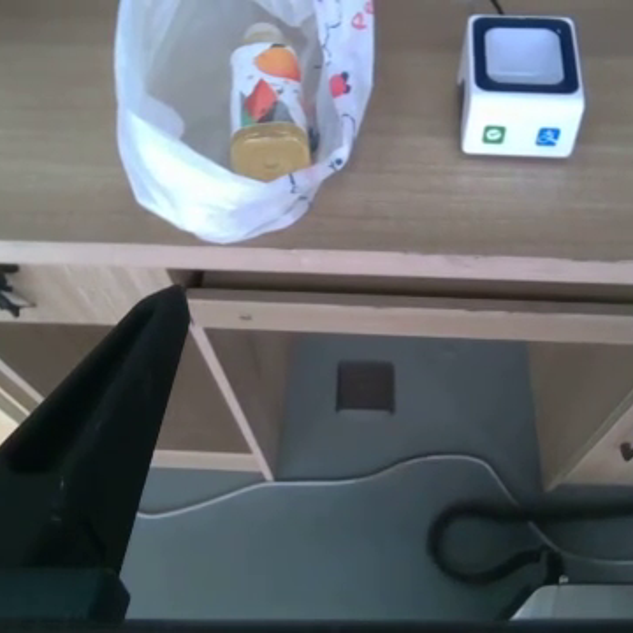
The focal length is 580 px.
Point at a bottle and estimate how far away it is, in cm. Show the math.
Location: (269, 113)
Edge pixels: (232, 101), (303, 101)
Size in the image = 303 − 232 = 71 px
Actual size ≈ 5.6 cm
Depth = focal length × actual size / size in the image = 580 × 5.6 / 71 = 45.7 cm
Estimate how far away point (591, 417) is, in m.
0.83
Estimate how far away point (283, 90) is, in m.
0.47
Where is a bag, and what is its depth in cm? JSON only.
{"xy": [178, 36], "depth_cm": 51.3}
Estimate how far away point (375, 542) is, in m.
1.03
